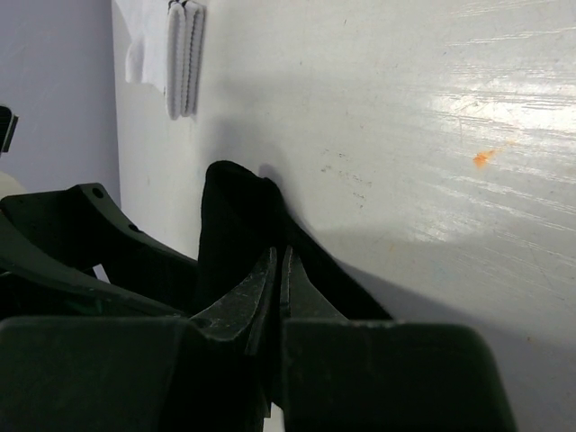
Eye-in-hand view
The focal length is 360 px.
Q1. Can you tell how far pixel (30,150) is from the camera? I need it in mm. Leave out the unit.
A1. 548

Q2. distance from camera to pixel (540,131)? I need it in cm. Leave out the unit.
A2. 7.5

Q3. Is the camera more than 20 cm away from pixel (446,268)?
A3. No

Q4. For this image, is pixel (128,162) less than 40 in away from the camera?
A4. Yes

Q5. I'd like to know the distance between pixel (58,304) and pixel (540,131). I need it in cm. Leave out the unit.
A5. 18.4

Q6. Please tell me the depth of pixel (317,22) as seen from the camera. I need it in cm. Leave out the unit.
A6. 13.3

